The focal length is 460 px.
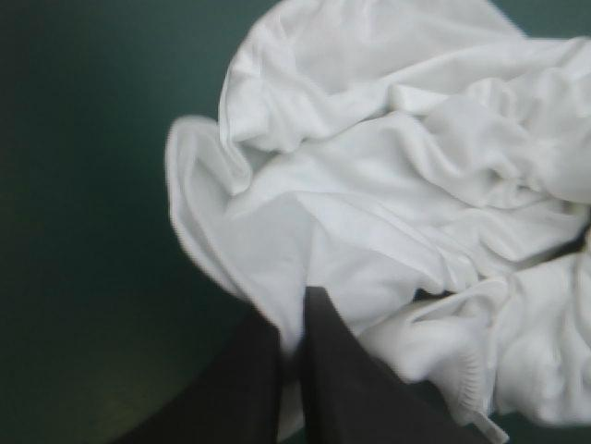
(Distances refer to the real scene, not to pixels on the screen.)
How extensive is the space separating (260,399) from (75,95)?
0.858ft

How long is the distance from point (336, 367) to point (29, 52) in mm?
286

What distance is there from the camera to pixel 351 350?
86 mm

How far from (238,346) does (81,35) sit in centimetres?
26.0

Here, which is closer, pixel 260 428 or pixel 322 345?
pixel 260 428

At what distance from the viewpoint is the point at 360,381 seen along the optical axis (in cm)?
7.5

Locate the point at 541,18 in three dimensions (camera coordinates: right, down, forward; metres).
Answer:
(0.154, -0.111, 0.285)

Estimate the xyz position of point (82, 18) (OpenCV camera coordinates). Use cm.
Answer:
(-12.7, -11.0, 28.1)

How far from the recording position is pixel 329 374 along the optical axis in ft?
0.25

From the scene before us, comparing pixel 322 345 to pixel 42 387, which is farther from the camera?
pixel 42 387

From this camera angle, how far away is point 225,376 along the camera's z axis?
7.7 centimetres

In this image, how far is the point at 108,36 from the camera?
11.05 inches

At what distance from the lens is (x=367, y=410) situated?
0.07 meters

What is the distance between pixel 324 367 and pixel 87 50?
267 millimetres

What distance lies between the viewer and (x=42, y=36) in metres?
0.28

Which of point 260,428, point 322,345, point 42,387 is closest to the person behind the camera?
point 260,428

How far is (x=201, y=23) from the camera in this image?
0.923 ft

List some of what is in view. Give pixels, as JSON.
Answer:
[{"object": "T-shirt", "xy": [388, 186]}]
